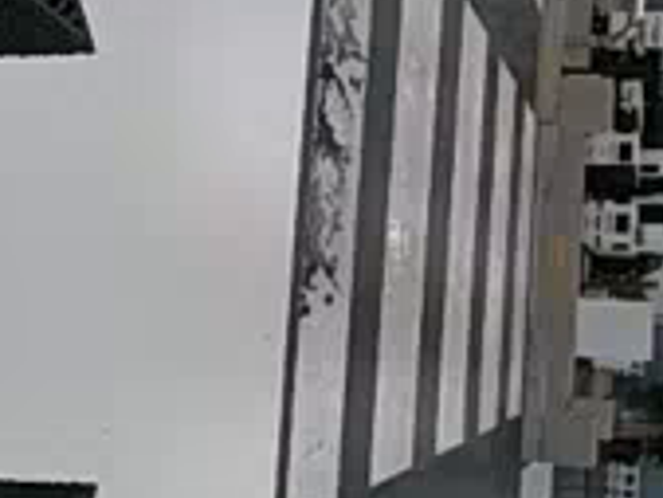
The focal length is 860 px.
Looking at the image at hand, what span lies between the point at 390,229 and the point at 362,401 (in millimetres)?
662

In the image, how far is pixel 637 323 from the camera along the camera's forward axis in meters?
8.432

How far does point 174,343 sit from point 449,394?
12.553 ft

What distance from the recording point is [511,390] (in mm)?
5808

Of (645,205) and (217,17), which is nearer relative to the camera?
(217,17)

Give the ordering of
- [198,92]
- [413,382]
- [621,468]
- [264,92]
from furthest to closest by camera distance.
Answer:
[621,468], [413,382], [264,92], [198,92]

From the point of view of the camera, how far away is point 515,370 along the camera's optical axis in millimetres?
6004

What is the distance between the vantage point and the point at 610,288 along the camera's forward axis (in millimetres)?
9615

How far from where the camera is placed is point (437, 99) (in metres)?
3.798

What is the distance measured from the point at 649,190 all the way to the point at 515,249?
4261mm

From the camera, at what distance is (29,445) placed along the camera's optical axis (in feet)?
1.316

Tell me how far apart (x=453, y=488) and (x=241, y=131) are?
406.5cm

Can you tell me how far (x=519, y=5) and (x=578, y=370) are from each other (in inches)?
185.80

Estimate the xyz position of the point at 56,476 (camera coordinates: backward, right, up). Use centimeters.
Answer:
(-41.8, -13.1, -11.0)

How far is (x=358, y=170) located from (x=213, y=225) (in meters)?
2.384

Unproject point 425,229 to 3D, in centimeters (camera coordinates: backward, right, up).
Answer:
(-369.4, 41.4, 8.4)

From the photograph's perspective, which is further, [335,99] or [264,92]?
[335,99]

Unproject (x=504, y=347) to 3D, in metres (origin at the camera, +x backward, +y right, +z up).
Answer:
(-5.532, 1.140, -0.647)

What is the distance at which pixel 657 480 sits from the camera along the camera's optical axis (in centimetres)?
1292.6

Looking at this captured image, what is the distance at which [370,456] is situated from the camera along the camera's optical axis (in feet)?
10.298

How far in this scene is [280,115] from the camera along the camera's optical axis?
627 mm

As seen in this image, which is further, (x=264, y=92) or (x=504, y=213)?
(x=504, y=213)

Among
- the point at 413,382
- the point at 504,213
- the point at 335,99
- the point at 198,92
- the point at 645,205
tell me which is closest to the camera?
the point at 198,92
